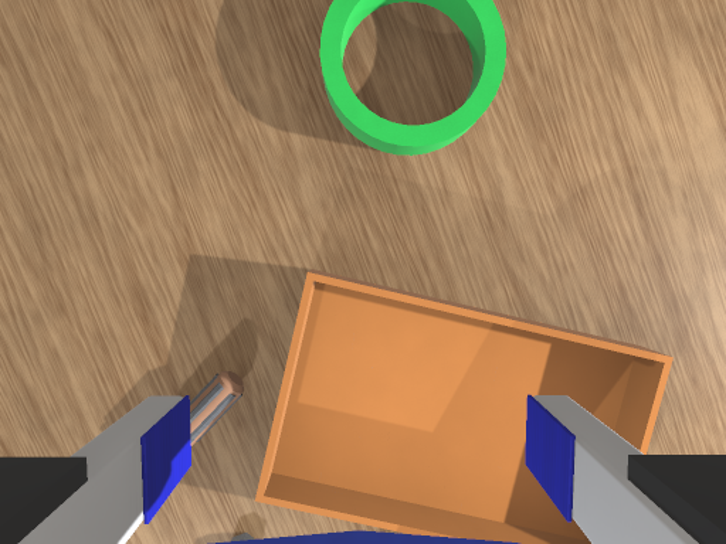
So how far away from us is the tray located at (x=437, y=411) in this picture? 0.265 metres
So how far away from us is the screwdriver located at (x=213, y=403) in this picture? 0.246 metres
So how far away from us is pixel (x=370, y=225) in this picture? 0.260 metres
